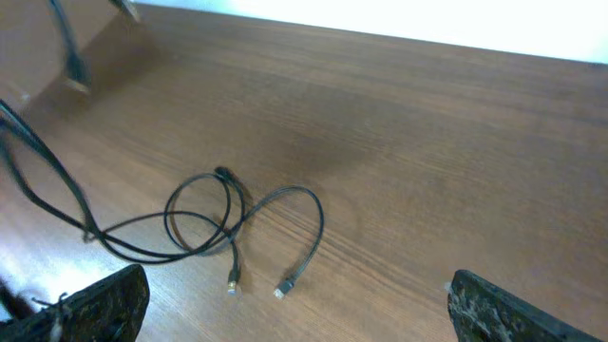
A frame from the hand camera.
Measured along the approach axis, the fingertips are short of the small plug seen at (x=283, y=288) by 9.4 inches.
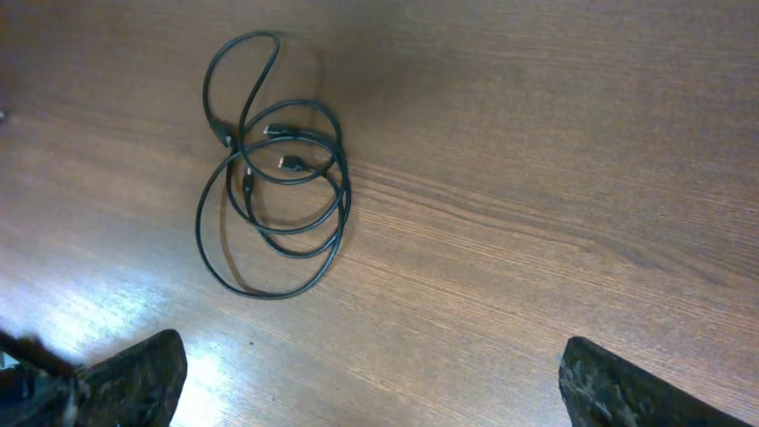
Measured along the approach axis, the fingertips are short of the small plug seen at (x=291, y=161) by 14.2 inches.
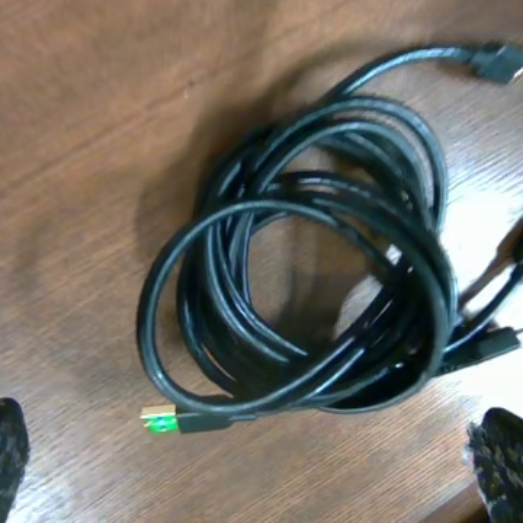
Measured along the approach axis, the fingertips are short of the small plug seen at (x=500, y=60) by 4.9 inches.
